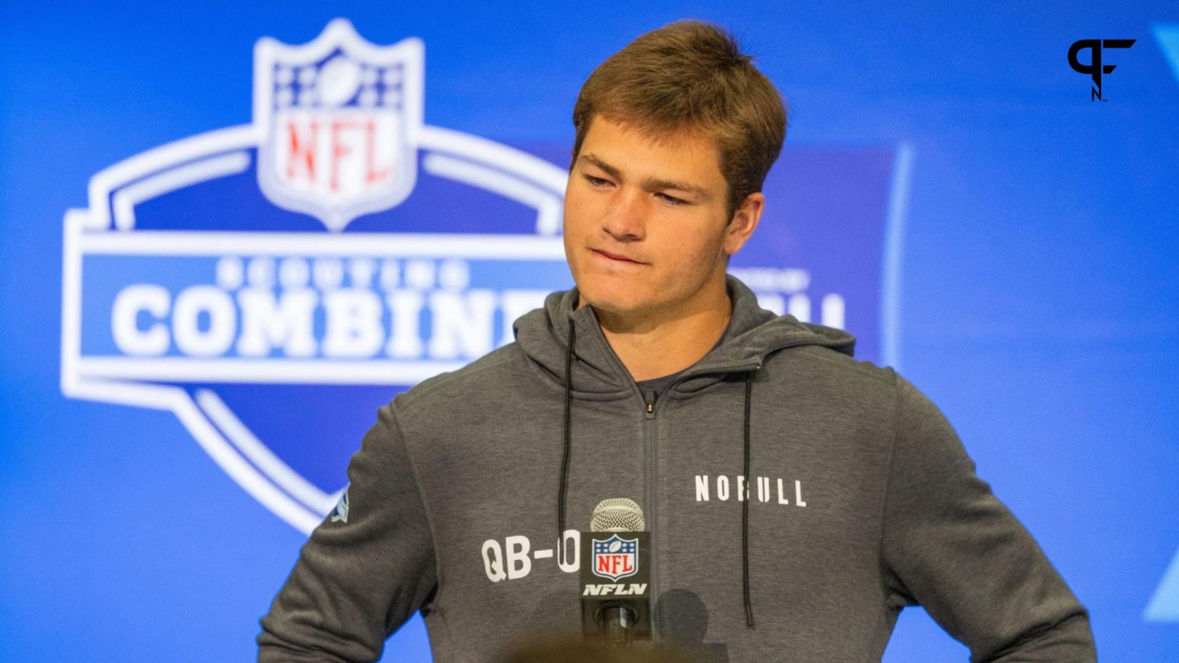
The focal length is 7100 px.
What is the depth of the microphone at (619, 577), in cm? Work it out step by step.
Edge pixels: (614, 498), (615, 641)
True size parallel to the image plane ≈ 12.9 cm
Size in pixels = √((615 − 614)² + (641 − 498)²) = 143 px
Distance = focal length × true size ÷ size in pixels = 7100 × 12.9 ÷ 143 = 640.5 cm
